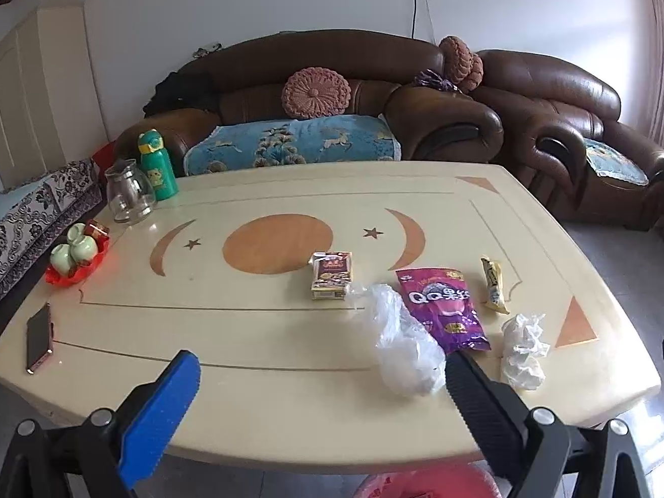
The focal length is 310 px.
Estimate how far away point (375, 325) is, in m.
0.35
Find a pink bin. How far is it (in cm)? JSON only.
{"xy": [466, 495], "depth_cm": 39.9}
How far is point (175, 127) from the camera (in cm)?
128.4
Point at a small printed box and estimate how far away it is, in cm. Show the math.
Location: (332, 267)
Edge pixels: (313, 275), (351, 274)
Span in pixels = sqrt((351 - 313)^2 + (275 - 274)^2) = 38 px
True span ≈ 5.7 cm
Depth = focal length * true span / span in pixels = 310 * 5.7 / 38 = 46.5 cm
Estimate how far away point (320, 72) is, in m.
1.43
